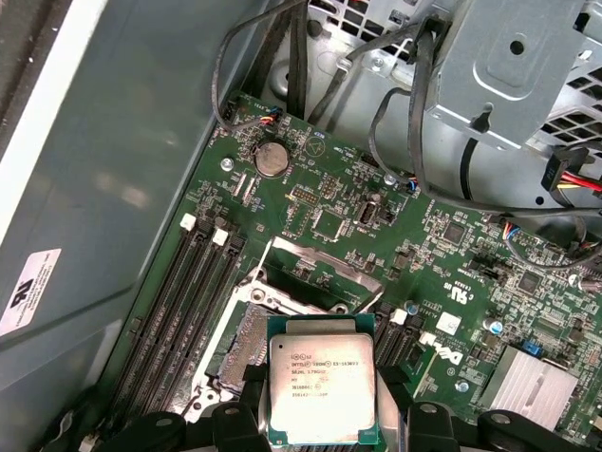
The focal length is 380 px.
(1) Let me check the distance from the cpu cover @ <345, 270> to the point at <53, 317>. (Unit: inches) Digits only.
Solution: 6.0
(2) How far away from the viewer does the green motherboard @ <424, 245> sit (inches)? Digits only.
Solution: 9.3
(3) For this photo, is the point at <92, 197> or the cpu cover @ <345, 270> closer to the camera?
Solution: point at <92, 197>
(4) How far does the green motherboard @ <424, 245> sit from the point at <540, 415> (inches)? Digits only.
Solution: 5.1
(5) Hey, which is nearer the camera, the point at <241, 386> or the point at <453, 98>?
Solution: point at <453, 98>
(6) How far back from the lens is the point at <53, 317> (inches)? Digits only.
Solution: 5.8
